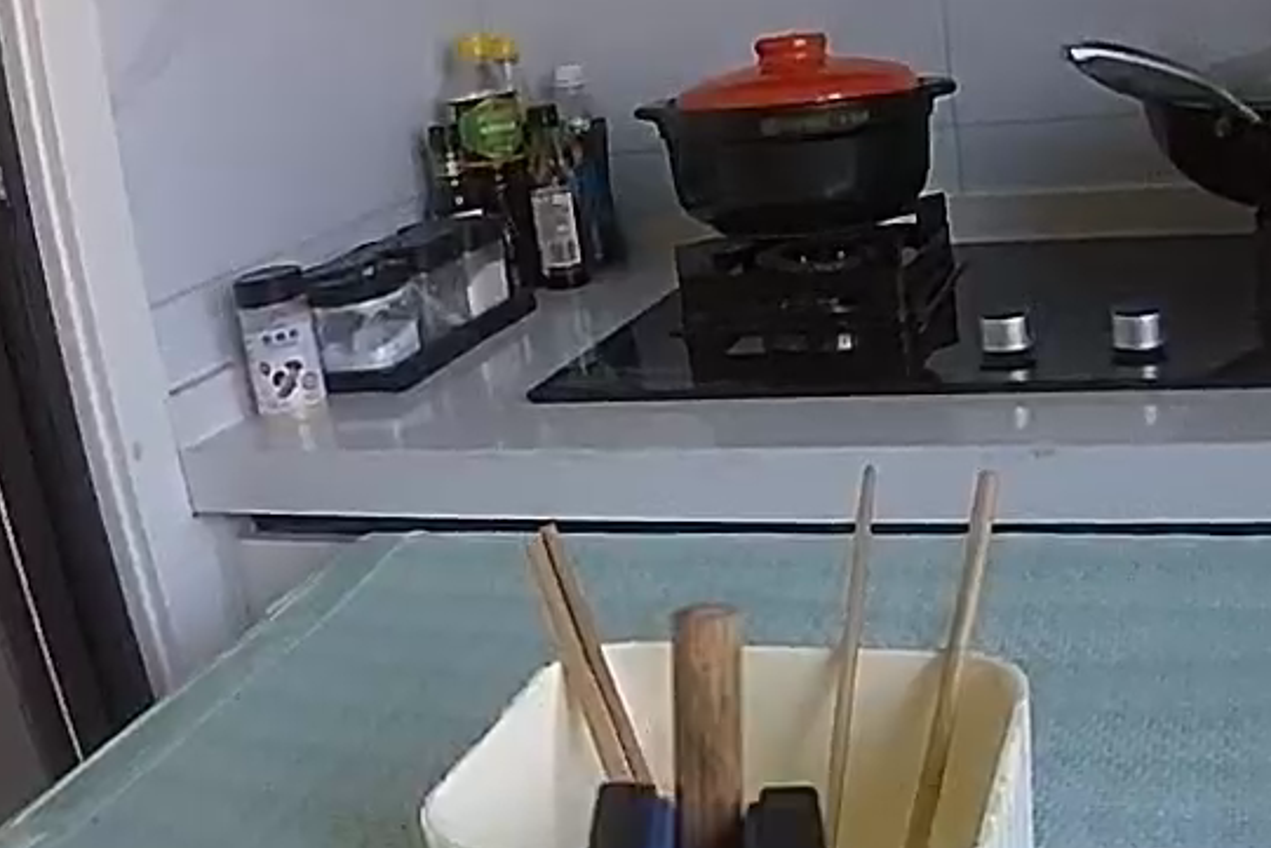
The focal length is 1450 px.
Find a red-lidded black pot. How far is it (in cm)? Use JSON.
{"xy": [792, 146], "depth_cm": 105.2}
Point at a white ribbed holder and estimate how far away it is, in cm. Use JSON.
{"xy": [480, 804], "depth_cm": 42.8}
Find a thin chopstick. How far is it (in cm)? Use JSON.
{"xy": [950, 708], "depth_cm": 44.1}
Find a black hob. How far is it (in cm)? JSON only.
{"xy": [898, 306], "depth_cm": 106.5}
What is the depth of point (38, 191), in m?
0.910
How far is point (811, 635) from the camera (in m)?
0.747
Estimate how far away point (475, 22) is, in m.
1.445
